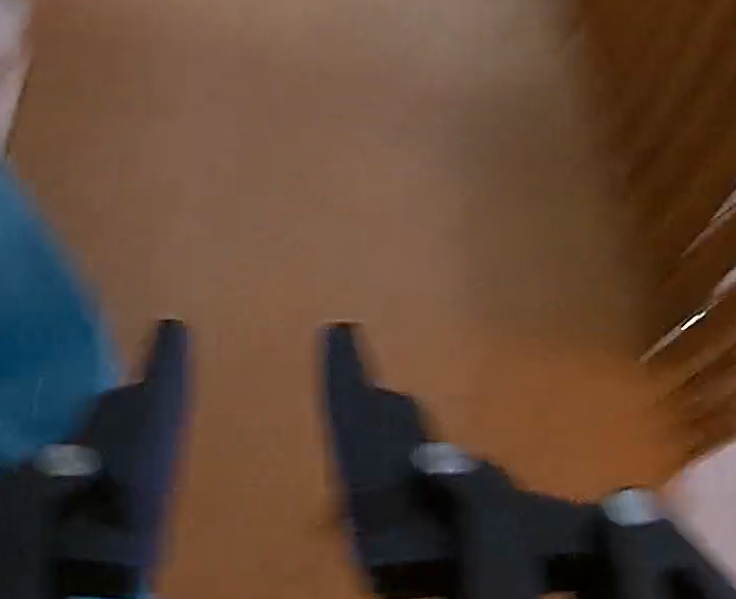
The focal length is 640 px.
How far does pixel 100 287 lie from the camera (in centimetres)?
38.0

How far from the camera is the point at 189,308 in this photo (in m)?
0.387

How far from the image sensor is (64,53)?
0.472 m

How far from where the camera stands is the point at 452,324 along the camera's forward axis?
0.420 m

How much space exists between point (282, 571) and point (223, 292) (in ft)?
0.588

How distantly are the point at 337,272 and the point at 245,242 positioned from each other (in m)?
0.065

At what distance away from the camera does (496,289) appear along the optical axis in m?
0.440

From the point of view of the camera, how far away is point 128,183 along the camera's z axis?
42.1 centimetres

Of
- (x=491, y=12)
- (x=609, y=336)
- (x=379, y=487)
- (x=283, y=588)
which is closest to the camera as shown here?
(x=379, y=487)

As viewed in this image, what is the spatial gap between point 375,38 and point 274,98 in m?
0.133

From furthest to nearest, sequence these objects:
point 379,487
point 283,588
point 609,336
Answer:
1. point 609,336
2. point 283,588
3. point 379,487

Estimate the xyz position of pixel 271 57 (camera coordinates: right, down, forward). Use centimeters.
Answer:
(-8.1, -20.9, 51.5)

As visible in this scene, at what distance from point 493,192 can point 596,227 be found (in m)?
0.092

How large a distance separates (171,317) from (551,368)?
9.92 inches

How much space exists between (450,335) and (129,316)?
0.674 ft

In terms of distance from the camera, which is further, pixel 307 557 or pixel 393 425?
pixel 307 557

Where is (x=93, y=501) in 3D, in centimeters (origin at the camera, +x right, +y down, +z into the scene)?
(-3.5, 2.9, 7.7)

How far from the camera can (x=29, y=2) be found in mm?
495

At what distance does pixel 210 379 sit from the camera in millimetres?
368

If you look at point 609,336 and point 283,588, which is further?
point 609,336

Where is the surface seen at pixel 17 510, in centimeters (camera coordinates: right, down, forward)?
(-4.3, 2.9, 6.9)

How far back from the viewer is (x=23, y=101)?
437 millimetres

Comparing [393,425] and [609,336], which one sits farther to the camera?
[609,336]
